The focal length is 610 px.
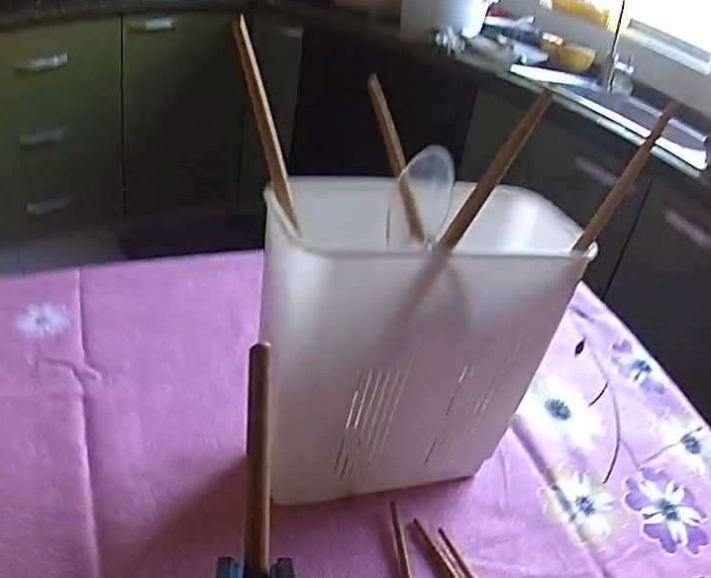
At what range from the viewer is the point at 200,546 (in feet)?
0.90

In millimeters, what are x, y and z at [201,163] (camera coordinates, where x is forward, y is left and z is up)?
(1920, 482, 421)

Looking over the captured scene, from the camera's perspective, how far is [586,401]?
0.44 metres

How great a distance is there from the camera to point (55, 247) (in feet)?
5.78

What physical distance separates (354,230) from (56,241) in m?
1.77

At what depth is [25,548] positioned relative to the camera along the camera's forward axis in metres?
0.25

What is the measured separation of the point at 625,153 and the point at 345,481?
843 millimetres

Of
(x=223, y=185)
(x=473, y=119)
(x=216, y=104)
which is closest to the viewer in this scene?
(x=473, y=119)

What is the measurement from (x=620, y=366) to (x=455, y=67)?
0.86 meters

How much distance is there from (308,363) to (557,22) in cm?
163.7

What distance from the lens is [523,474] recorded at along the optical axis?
36.0 cm

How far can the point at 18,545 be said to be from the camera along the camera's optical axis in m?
0.25

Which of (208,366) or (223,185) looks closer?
(208,366)

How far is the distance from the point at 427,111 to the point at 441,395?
1099 millimetres

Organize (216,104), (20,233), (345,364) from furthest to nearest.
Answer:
1. (216,104)
2. (20,233)
3. (345,364)

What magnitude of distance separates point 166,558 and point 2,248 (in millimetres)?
1701

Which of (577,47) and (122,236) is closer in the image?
(577,47)

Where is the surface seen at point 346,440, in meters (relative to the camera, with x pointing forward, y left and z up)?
(0.284, 0.004, -0.072)

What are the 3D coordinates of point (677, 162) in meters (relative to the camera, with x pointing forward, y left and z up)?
(0.875, -0.520, 0.227)

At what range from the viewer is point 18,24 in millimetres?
1322

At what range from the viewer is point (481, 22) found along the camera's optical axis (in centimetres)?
138.9

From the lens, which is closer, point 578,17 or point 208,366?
point 208,366

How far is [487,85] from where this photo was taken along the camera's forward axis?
1135 mm
